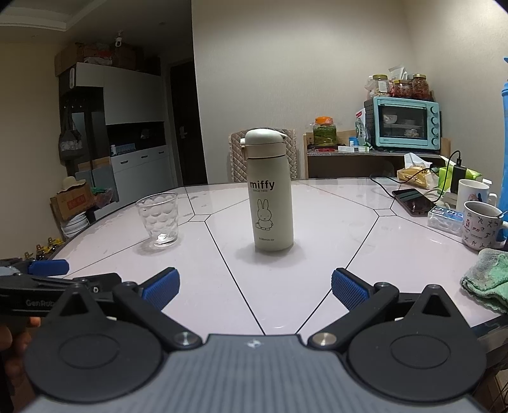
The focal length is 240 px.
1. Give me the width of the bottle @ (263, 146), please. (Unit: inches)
2.5 in
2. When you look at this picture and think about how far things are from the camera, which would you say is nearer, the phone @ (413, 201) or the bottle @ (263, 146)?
the bottle
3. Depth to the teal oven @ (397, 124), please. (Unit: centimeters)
112.6 cm
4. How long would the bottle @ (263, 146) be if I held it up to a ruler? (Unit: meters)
0.189 m
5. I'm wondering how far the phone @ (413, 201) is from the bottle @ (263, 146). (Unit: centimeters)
41.3 cm
